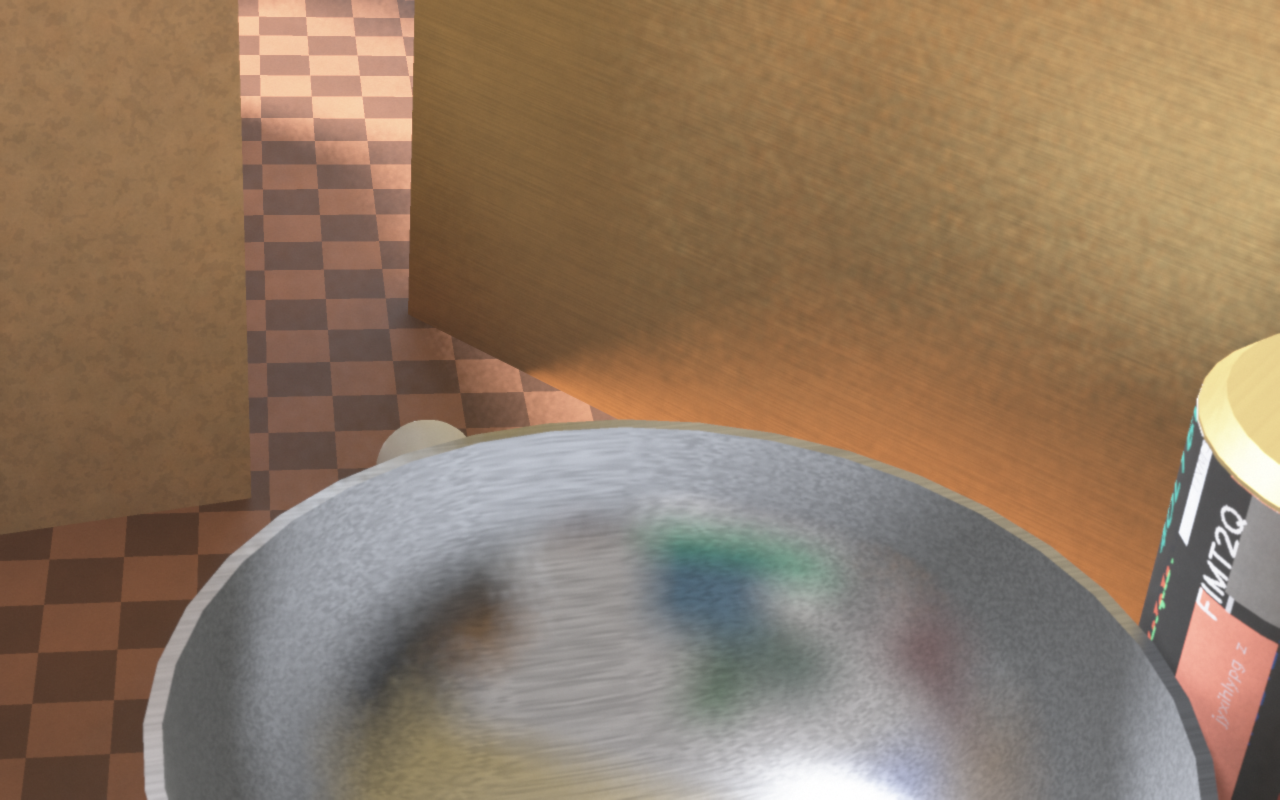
Give me the range from the camera to pixel 1231,516. Tell me briefly. -> Maybe 14.1 inches.
At what distance from the camera does pixel 342,307 appear? Tell me briefly. -> The depth is 23.0 inches.
Pixel 654,291 is how far from the camera? Tell me briefly. -> It's roughly 20.6 inches from the lens.
What's the camera's distance to pixel 484,258? Tell me briefly. -> It's 21.9 inches away.
Find the distance between pixel 1164,218 and the camera. Tell me briefly. -> It's about 16.8 inches away.
distance camera pixel 656,49
Tell me briefly. -> It's roughly 19.3 inches from the lens.
